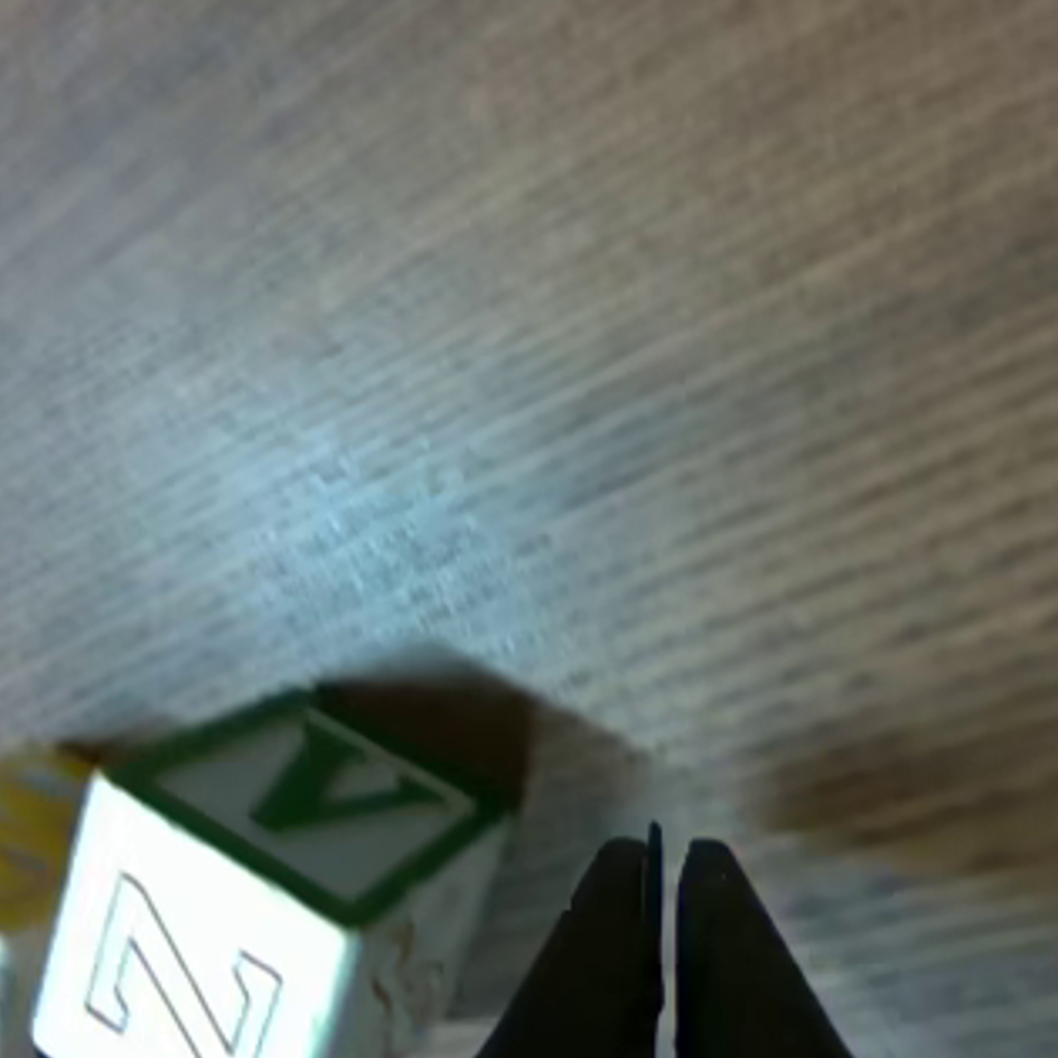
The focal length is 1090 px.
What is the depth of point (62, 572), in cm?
13.5
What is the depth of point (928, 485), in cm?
9.8
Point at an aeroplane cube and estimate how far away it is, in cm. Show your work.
Position in the image: (287, 848)
Endpoints: (78, 847), (454, 973)
Apparent span = sqrt((454 - 78)**2 + (973 - 847)**2) = 397 px
Actual span ~ 3.8 cm
Distance from the camera = focal length * actual span / apparent span = 1090 * 3.8 / 397 = 10.4 cm
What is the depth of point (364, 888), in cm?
9.5
